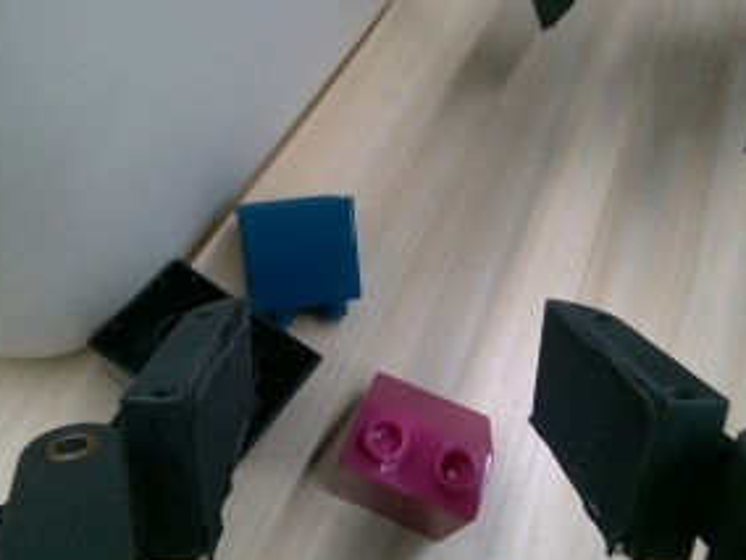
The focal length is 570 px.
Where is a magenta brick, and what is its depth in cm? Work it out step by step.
Position in the image: (416, 456)
Endpoints: (346, 430), (485, 487)
Apparent span = √((485 - 346)² + (487 - 430)²) = 150 px
True span ≈ 3.2 cm
Depth = focal length × true span / apparent span = 570 × 3.2 / 150 = 12.2 cm
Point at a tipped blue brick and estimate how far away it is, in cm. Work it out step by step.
Position in the image: (303, 256)
Endpoints: (294, 198), (307, 313)
Apparent span = √((307 - 294)² + (313 - 198)²) = 116 px
True span ≈ 3.2 cm
Depth = focal length × true span / apparent span = 570 × 3.2 / 116 = 15.7 cm
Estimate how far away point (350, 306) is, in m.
0.175
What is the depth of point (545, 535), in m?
0.148
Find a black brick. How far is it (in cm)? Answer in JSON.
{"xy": [151, 311], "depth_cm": 14.3}
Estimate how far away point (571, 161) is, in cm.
21.6
